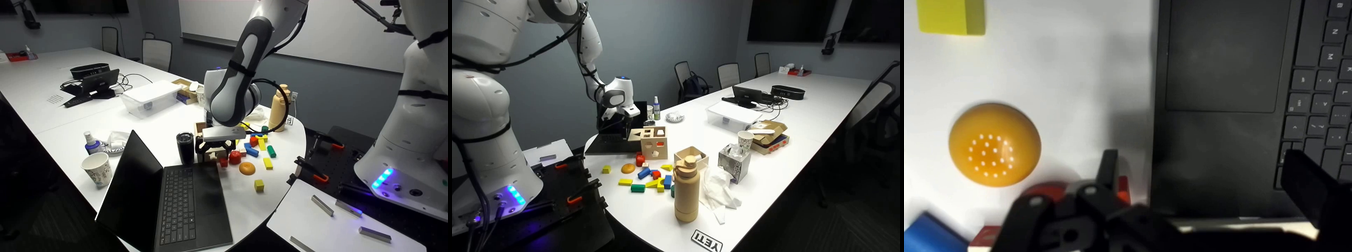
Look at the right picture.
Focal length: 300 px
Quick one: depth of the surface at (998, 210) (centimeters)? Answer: Somewhere near 27.3cm.
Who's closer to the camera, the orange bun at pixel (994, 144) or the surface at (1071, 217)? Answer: The surface at (1071, 217).
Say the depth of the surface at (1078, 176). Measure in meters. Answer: I'd estimate 0.266m.
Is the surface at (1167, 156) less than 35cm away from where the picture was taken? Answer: Yes.
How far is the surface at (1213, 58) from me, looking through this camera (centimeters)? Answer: Close to 23.3cm.
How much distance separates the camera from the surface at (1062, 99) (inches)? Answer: Roughly 9.7in from the viewpoint.
